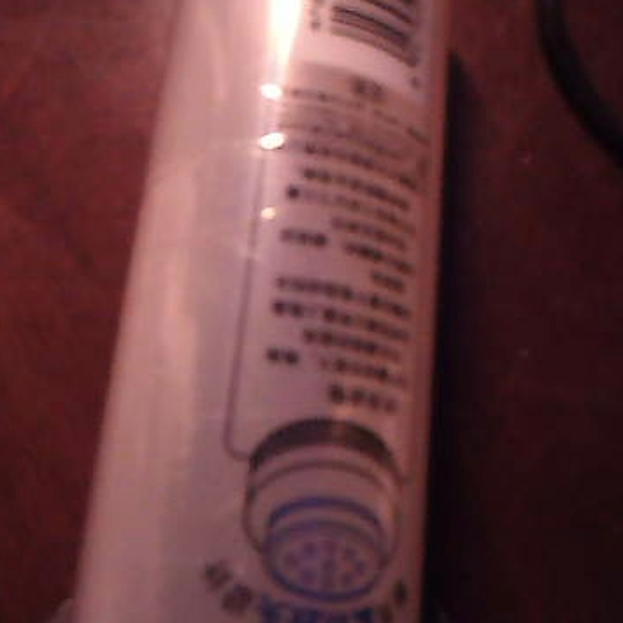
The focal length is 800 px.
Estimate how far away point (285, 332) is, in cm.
8.2
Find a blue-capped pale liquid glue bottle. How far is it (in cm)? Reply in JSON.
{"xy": [253, 562], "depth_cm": 7.6}
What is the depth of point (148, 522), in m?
0.078
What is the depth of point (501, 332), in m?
0.118
